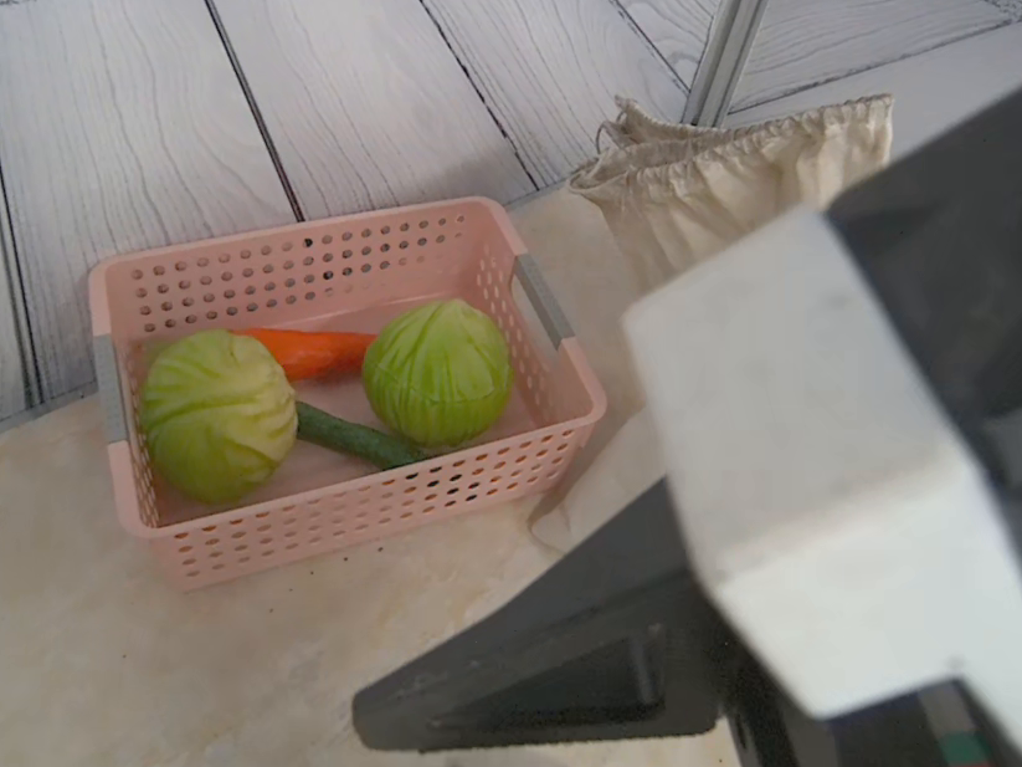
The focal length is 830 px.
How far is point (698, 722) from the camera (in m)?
0.16
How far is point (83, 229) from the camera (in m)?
0.53
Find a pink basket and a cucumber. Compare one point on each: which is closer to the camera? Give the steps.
Pink basket: at (353, 270), depth ~ 60.1 cm
Cucumber: at (328, 430), depth ~ 54.0 cm
Compare the depths: 54.0 < 60.1
Closer to the camera: cucumber
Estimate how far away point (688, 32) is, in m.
0.76
